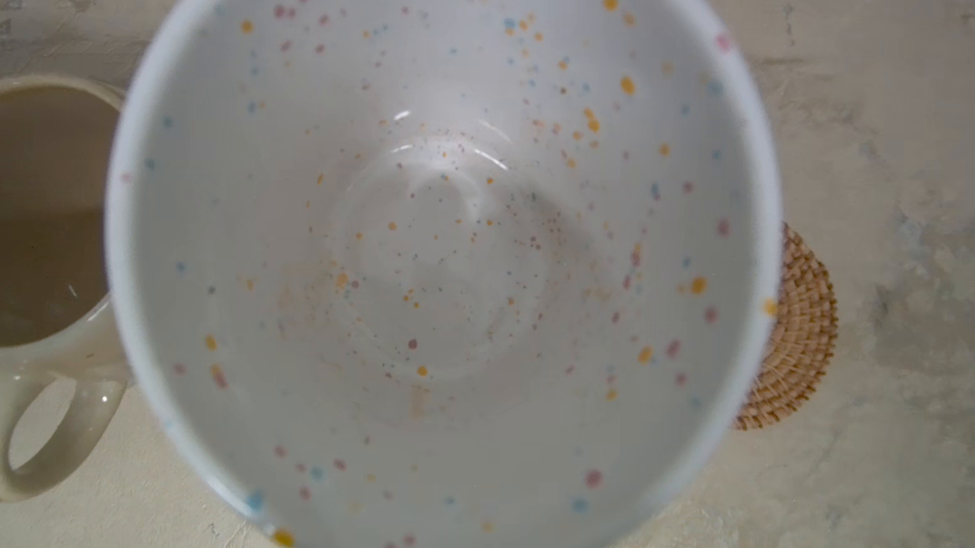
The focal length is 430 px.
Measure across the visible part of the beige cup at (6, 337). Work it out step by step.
True size ≈ 12.7 cm
Edges: (0, 79), (10, 500)
Size in pixels = sqrt((10 - 0)^2 + (500 - 79)^2) = 421 px
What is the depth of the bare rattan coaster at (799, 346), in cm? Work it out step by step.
True size ≈ 8.0 cm
Edges: (774, 423), (816, 257)
Size in pixels = sqrt((816 - 774)^2 + (423 - 257)^2) = 171 px
Depth = focal length * true size / size in pixels = 430 * 8.0 / 171 = 20.1 cm
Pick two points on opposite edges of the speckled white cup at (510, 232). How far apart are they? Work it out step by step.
True size ≈ 8.8 cm
Edges: (107, 232), (779, 232)
Size in pixels = 779 - 107 = 672 px
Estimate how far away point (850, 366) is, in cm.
20.9
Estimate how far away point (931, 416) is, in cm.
20.4
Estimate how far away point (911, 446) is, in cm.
20.2
